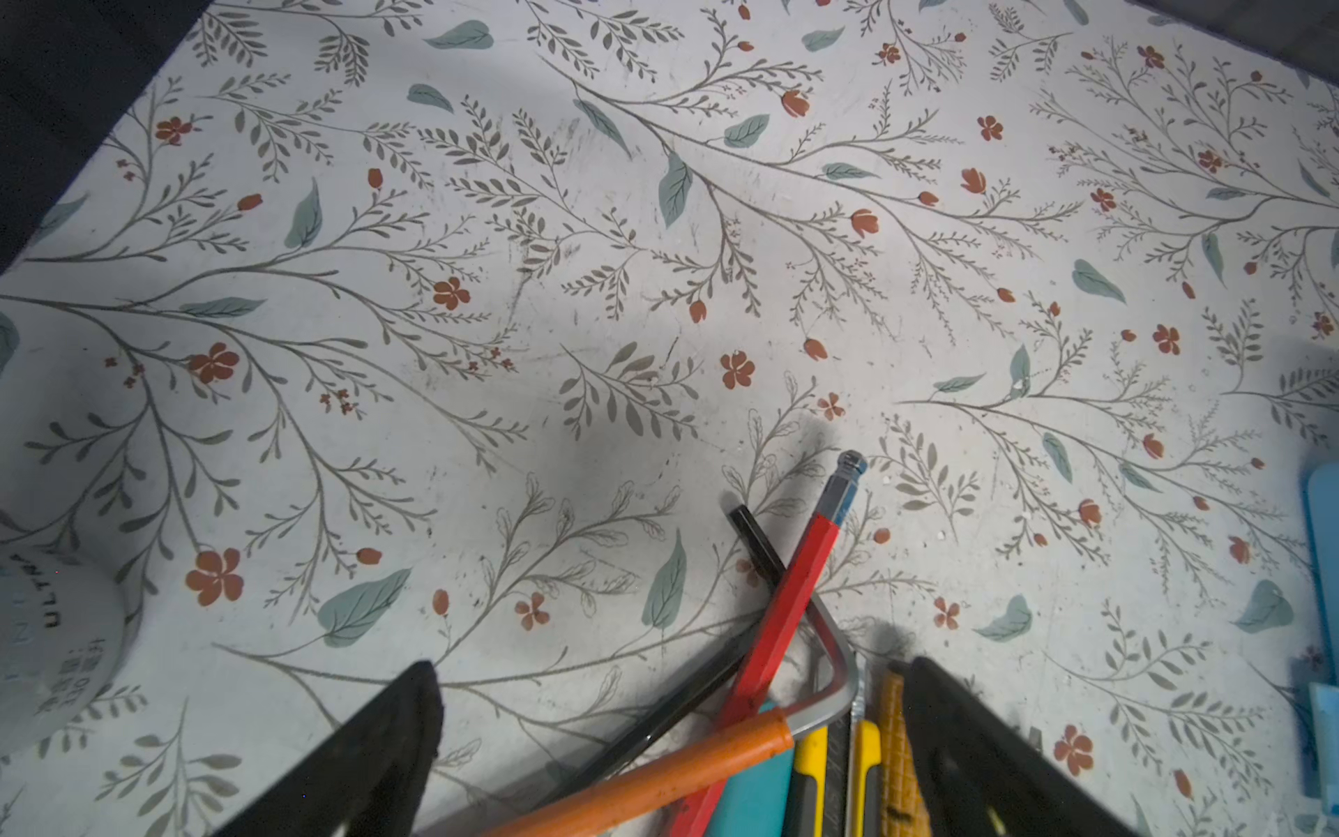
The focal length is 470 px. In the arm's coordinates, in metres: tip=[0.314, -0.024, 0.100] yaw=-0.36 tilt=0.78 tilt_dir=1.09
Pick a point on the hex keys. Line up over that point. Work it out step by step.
Hex keys: pixel (796, 602)
Going straight down, the gripper lands at: (637, 639)
Offset right in the picture ≈ 0.056 m
Offset up in the picture ≈ 0.013 m
Picture right, in the arm's axes = (cos(yaw), sin(yaw)) = (cos(-0.36), sin(-0.36)) = (0.936, -0.352)
Picture up, in the arm's axes = (-sin(yaw), cos(yaw)) = (0.352, 0.936)
Move = offset right × picture right + offset up × picture up = 0.056 × (0.936, -0.352) + 0.013 × (0.352, 0.936) = (0.057, -0.008) m
Goal = tip + move = (0.314, -0.024) + (0.057, -0.008) = (0.371, -0.032) m
Distance to move = √(0.057² + (-0.008)²) = 0.058 m
Lined up before the move (within 0.02 m)? 0.058 ≥ 0.02, so no
